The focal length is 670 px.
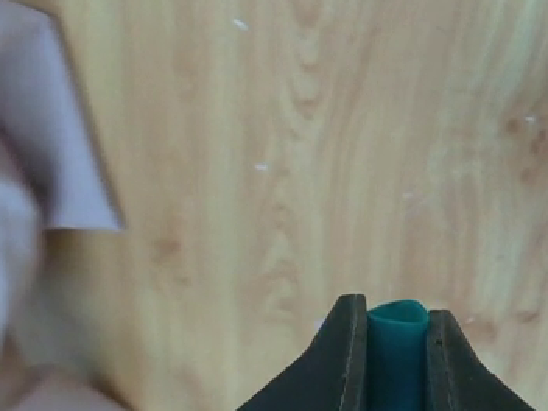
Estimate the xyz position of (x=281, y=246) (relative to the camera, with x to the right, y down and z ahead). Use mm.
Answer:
(5, 20, 332)

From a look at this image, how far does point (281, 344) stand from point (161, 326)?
97 mm

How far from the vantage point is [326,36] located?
0.27 metres

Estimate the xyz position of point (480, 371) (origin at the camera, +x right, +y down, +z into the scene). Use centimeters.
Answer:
(3.1, 2.5, 9.6)

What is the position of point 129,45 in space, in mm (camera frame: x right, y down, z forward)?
(-68, -78, 351)

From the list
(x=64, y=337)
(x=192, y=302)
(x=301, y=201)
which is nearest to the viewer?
(x=301, y=201)

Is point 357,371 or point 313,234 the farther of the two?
point 313,234

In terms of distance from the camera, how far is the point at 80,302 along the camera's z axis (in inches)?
18.59

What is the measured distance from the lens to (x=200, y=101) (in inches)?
13.09

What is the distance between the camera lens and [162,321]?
42.1cm

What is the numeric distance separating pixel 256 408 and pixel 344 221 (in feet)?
0.71

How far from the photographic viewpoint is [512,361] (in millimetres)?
267

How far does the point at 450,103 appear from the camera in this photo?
0.808 feet

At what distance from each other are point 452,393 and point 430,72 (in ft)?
0.59

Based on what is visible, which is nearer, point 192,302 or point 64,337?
point 192,302

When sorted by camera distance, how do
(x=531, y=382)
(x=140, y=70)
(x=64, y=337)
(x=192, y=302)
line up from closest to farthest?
(x=531, y=382)
(x=140, y=70)
(x=192, y=302)
(x=64, y=337)

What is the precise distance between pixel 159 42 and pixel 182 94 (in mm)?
26

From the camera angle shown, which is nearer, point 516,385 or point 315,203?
point 516,385

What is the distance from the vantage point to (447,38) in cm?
23.8

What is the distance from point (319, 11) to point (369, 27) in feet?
0.08

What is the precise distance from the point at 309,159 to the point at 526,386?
5.36 inches

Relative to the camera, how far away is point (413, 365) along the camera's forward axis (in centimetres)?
11.7

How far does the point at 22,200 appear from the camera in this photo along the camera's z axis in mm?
386
